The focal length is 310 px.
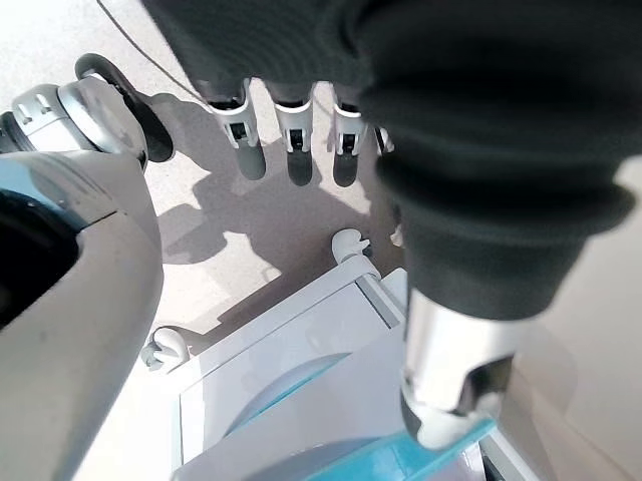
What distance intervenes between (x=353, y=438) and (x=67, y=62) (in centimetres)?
75.4

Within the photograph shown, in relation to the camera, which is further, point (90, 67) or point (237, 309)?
point (237, 309)

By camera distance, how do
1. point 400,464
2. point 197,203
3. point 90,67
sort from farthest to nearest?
point 197,203, point 90,67, point 400,464

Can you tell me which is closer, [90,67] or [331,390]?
[331,390]

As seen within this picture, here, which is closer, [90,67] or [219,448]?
[219,448]

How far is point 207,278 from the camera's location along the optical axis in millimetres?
851

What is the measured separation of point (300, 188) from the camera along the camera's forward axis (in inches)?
31.69

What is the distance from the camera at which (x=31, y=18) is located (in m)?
0.52

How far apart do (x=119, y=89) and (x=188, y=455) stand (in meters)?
0.70

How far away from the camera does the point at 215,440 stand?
0.62 meters

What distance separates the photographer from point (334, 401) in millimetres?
281

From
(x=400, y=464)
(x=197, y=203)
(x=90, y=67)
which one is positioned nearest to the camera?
(x=400, y=464)

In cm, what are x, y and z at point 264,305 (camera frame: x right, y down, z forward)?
(-15.0, 12.0, 93.0)

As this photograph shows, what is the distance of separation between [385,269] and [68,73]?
86.2 cm

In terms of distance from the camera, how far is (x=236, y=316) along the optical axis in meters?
0.93

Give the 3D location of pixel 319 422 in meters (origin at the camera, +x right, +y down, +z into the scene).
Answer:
(0.005, 0.138, 0.274)

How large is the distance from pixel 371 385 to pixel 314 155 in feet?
2.07

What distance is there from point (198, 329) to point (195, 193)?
1.306 ft

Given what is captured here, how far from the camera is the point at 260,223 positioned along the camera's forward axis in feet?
2.69

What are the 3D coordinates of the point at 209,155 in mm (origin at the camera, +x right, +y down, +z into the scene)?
(-240, -250, 717)

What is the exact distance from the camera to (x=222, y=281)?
0.86 metres

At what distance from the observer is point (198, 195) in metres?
0.75

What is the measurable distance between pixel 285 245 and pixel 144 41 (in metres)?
0.51
